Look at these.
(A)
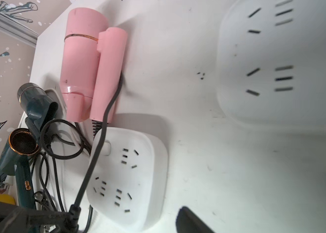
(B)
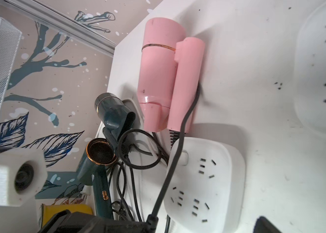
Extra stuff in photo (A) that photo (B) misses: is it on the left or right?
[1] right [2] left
1
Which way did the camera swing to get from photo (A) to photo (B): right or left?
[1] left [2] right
1
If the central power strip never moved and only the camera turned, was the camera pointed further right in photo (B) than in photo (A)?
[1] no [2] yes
1
